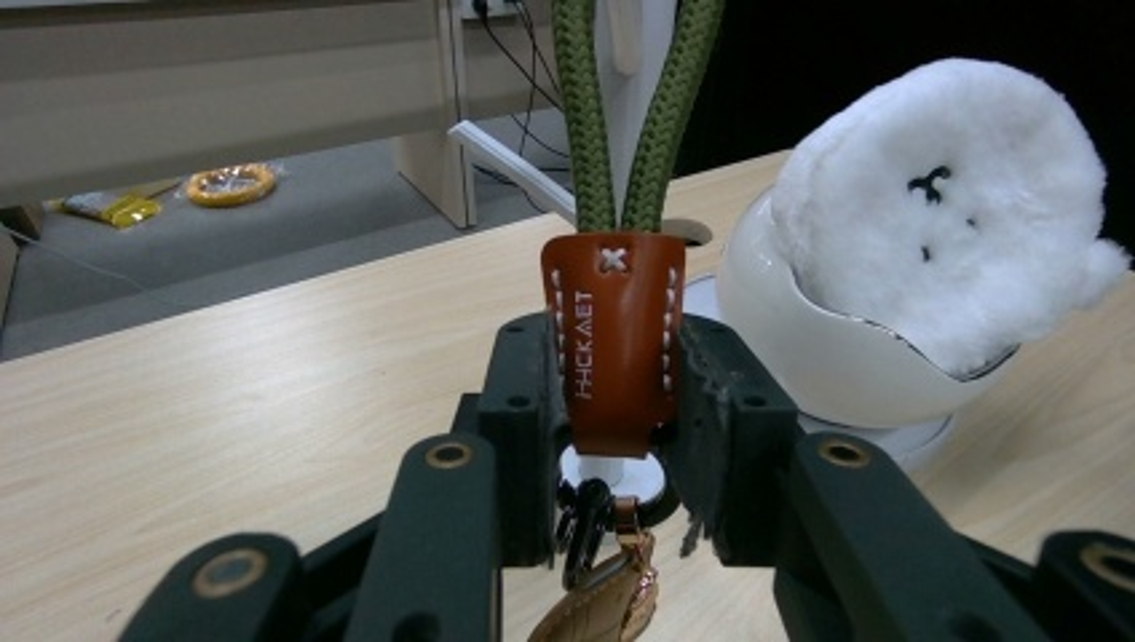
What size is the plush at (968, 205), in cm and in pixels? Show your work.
Real size ≈ 14.0 cm
Endpoints: (808, 298), (1089, 136)
Size in pixels = √((1089 − 808)² + (298 − 136)²) = 324 px
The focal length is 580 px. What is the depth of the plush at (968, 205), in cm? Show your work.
Depth = focal length × real size / size in pixels = 580 × 14.0 / 324 = 25.1 cm
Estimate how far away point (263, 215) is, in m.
1.895
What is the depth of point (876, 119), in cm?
22.6
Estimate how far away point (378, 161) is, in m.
2.278
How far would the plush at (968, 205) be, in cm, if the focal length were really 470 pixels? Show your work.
Depth = focal length × real size / size in pixels = 470 × 14.0 / 324 = 20.3 cm
